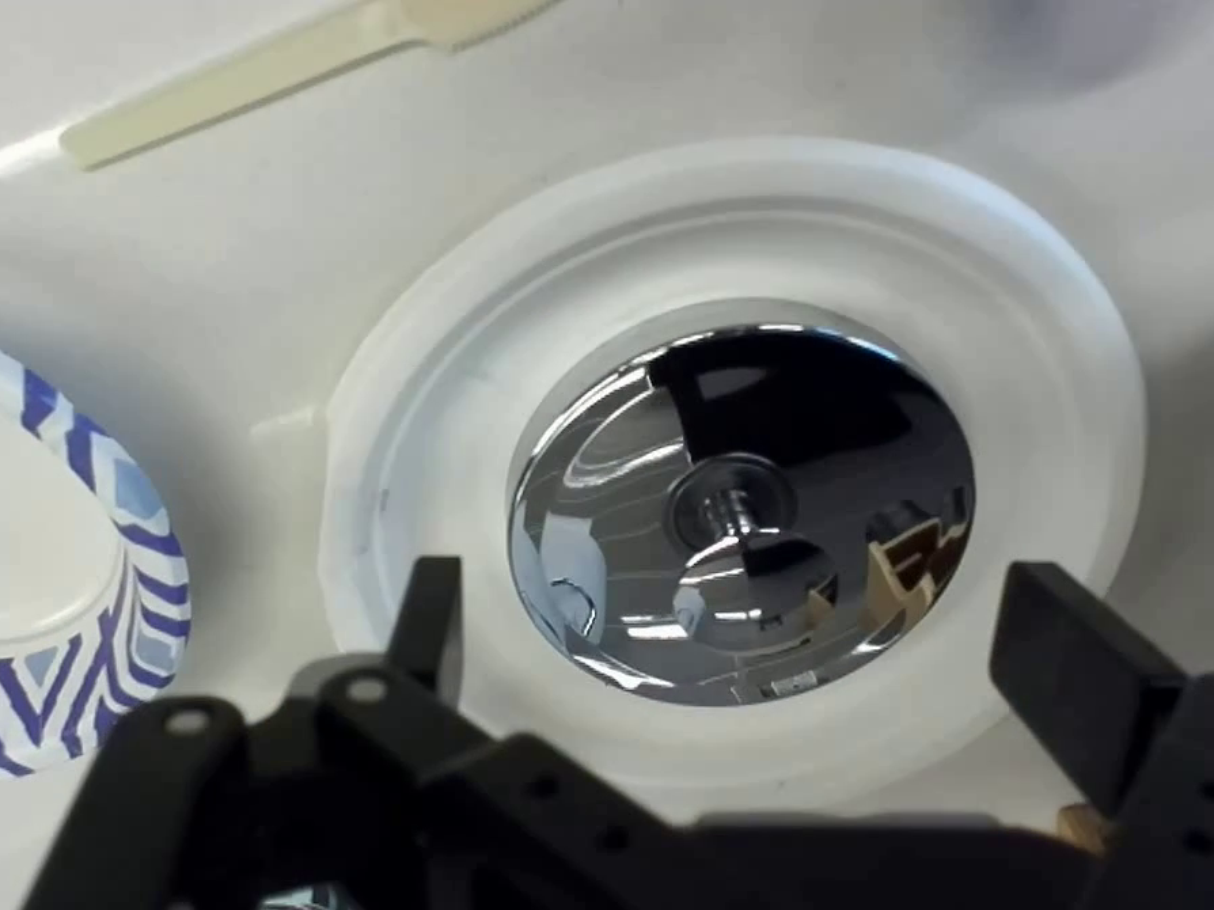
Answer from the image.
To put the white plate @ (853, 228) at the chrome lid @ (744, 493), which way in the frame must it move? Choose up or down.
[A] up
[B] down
B
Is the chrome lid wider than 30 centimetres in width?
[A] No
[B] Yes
A
